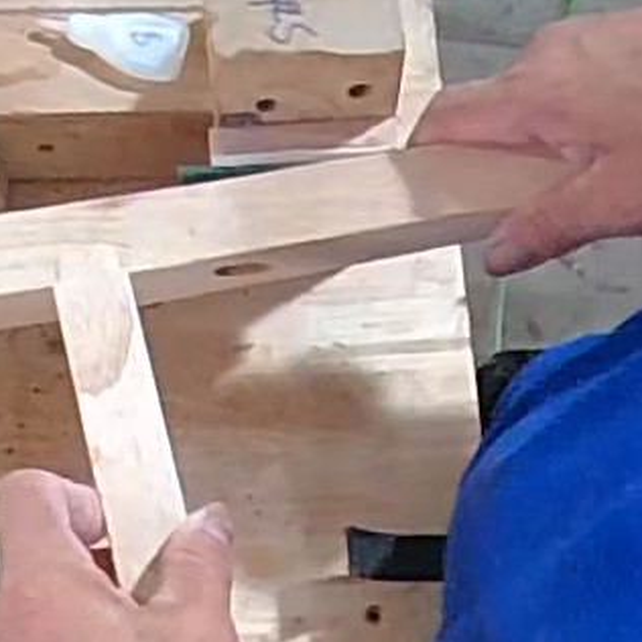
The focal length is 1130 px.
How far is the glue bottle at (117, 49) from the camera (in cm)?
58.2
